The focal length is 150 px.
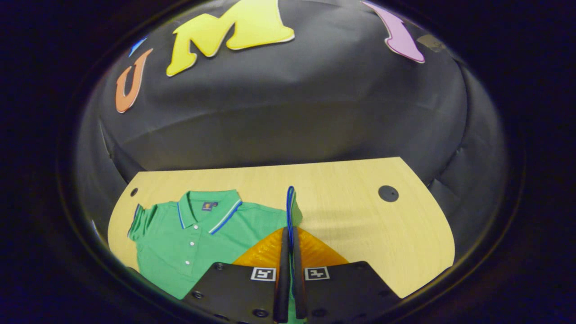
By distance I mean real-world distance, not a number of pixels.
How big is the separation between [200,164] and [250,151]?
19.2cm

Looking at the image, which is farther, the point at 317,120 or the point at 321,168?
the point at 321,168

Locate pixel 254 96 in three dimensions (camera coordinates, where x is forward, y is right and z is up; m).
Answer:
(0.278, -0.076, 0.170)

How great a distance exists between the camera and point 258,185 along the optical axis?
0.342m

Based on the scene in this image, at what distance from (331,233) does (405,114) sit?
389 mm

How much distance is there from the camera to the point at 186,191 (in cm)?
33.0

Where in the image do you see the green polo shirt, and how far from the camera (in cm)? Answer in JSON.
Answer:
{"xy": [189, 243], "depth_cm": 19.2}

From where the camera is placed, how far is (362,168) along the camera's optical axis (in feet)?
1.196

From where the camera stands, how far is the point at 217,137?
34.8 centimetres

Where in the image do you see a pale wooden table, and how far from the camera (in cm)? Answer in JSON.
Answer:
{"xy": [351, 211], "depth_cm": 25.4}

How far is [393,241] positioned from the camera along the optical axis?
17.4cm

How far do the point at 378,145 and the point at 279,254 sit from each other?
411mm

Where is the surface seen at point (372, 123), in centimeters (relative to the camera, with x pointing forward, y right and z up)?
(31.4, 21.6, 12.5)

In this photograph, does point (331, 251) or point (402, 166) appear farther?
point (402, 166)

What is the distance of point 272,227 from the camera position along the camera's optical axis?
242 millimetres

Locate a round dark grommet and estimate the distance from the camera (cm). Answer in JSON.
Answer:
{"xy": [389, 193], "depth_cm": 27.5}

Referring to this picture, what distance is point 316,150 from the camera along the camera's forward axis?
383 millimetres

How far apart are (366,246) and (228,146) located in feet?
1.351

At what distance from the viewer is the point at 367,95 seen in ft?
0.864

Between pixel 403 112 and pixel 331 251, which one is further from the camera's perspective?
pixel 403 112
